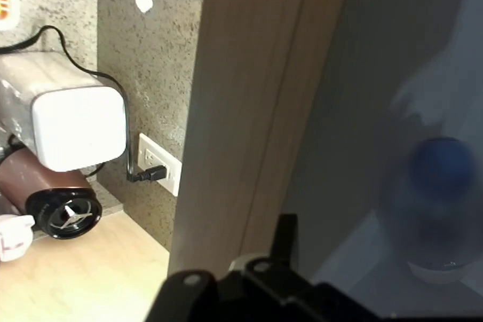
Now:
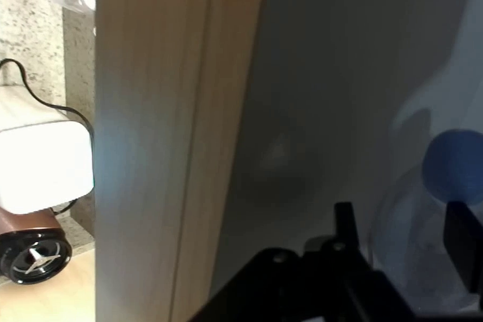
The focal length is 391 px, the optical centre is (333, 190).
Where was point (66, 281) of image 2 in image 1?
[96, 239]
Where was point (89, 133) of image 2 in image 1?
[124, 99]
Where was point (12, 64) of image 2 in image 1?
[51, 31]
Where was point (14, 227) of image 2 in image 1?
[49, 185]
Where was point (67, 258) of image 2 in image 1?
[97, 217]
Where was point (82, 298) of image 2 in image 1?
[111, 255]
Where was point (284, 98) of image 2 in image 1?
[353, 44]
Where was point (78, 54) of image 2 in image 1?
[111, 23]
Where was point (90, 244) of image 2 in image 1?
[117, 207]
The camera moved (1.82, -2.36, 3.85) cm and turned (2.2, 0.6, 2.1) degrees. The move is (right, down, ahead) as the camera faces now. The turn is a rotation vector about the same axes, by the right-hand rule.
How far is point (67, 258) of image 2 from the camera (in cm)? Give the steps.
Same point in image 1: (97, 217)
Lens distortion: small
Without the rotation = (97, 217) rotated by (-2.2, -0.6, -2.1) degrees = (92, 241)
Parallax in x = 92 - 67 = 25 px
Pixels from centre = 92 - 333 = -241 px
Depth = (focal length * move right - pixels from centre * move ahead) / parallax = (391 * 1.82 - (-241) * 3.85) / 25 = (711.62 - (-927.85)) / 25 = 1639.47 / 25 = 65.6 cm
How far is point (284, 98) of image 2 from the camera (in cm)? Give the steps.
Same point in image 1: (353, 44)
Lens distortion: small
Without the rotation = (353, 44) rotated by (-2.2, -0.6, -2.1) degrees = (344, 60)
Parallax in x = 344 - 284 = 60 px
Pixels from centre = 344 - 333 = 11 px
Depth = (focal length * move right - pixels from centre * move ahead) / parallax = (391 * 1.82 - 11 * 3.85) / 60 = (711.62 - 42.35) / 60 = 669.27 / 60 = 11.2 cm
